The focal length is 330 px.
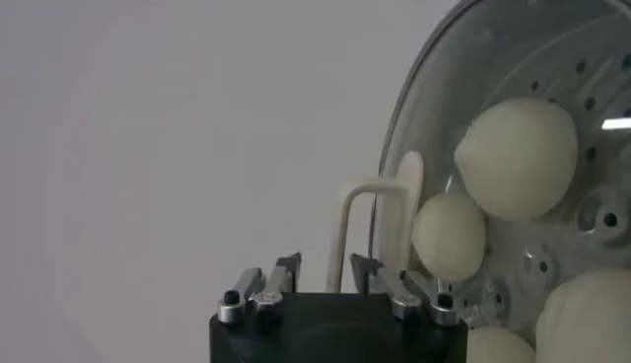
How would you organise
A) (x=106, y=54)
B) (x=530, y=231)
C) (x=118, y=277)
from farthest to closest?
1. (x=118, y=277)
2. (x=106, y=54)
3. (x=530, y=231)

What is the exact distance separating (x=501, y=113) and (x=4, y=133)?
2.134ft

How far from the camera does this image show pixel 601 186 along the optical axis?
0.175m

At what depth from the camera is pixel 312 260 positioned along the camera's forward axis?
53.2 centimetres

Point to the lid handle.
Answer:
(343, 222)

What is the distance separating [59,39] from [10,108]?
12.8 centimetres

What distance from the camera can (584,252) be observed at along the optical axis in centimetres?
18.3

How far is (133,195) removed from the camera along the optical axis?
1.618 feet

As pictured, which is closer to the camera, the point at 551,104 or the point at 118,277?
the point at 551,104

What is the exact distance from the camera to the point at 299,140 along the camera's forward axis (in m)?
0.502

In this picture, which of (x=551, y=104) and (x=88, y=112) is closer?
(x=551, y=104)

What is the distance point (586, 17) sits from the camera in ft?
0.571

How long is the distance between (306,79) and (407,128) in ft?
0.818

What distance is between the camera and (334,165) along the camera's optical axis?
20.22 inches

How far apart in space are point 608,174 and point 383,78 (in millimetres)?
358

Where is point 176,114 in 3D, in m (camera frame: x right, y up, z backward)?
(-0.208, 0.101, -0.479)

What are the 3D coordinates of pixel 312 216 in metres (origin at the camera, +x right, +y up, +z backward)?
(-0.008, -0.054, -0.523)

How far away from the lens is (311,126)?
499 millimetres
